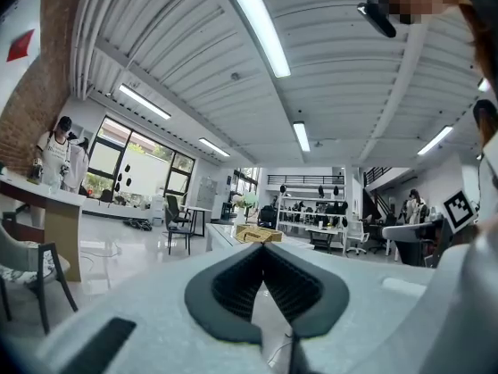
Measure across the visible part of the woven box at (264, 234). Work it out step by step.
Physical size ≈ 27.1 cm
Endpoints: (236, 234), (281, 234)
Size in the image = 281 - 236 = 45 px
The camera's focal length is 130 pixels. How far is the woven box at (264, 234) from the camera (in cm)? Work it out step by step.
Depth = focal length · physical size / size in the image = 130 · 27.1 / 45 = 78.3 cm
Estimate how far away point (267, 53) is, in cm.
116.0
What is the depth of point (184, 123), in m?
3.322
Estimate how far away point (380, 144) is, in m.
2.916
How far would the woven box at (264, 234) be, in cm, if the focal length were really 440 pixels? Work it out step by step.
Depth = focal length · physical size / size in the image = 440 · 27.1 / 45 = 265.0 cm
